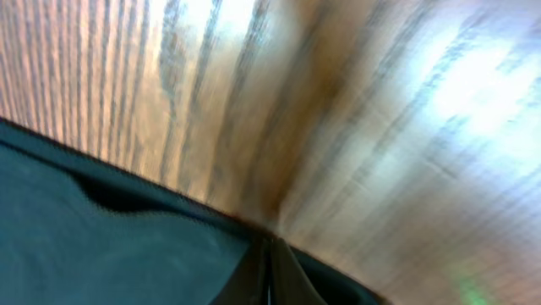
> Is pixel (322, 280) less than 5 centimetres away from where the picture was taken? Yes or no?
No.
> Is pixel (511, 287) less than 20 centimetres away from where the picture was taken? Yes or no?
Yes.
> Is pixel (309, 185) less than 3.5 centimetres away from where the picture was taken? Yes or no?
No.
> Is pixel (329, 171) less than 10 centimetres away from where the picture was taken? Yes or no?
Yes.
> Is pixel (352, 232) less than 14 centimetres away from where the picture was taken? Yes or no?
Yes.
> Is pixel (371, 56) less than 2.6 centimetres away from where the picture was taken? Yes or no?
No.
